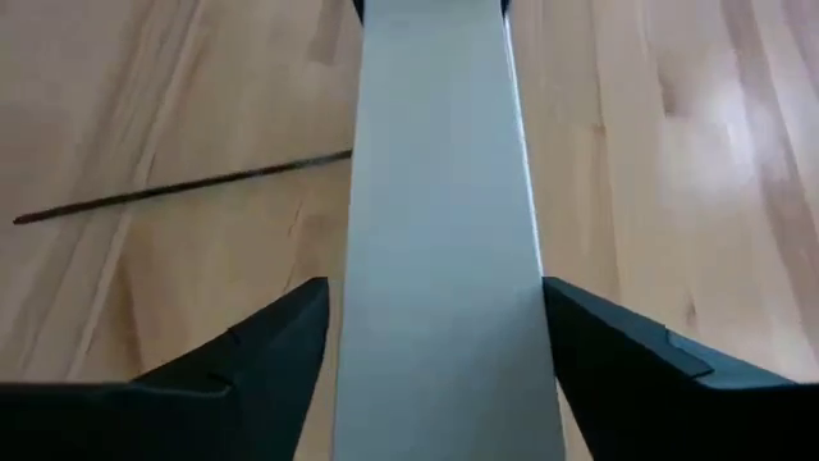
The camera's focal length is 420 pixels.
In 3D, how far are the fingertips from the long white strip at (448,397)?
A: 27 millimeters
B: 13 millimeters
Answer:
A
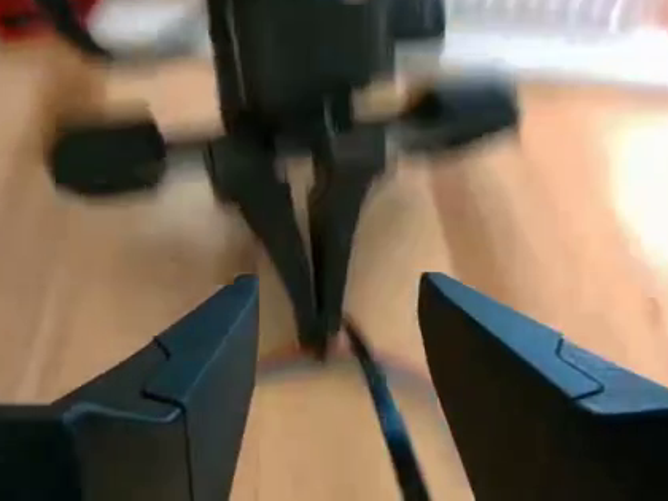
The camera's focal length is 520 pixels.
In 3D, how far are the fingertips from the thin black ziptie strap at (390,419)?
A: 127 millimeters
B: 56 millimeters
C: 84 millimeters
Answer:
A
